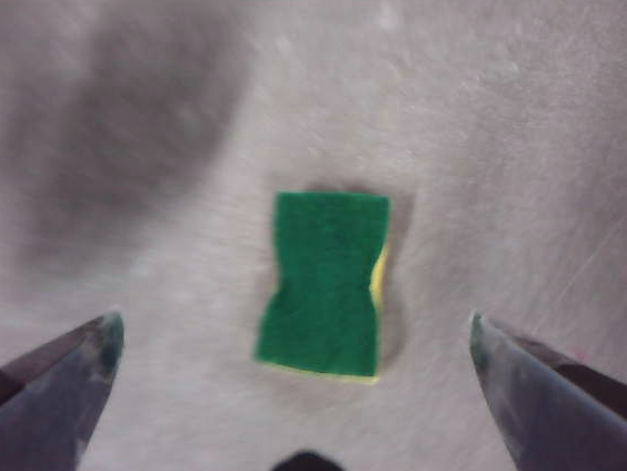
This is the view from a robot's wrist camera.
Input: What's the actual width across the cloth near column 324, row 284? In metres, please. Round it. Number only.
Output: 0.06
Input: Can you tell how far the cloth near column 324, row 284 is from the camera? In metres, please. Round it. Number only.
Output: 0.27
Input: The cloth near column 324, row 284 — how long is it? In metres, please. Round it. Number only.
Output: 0.10
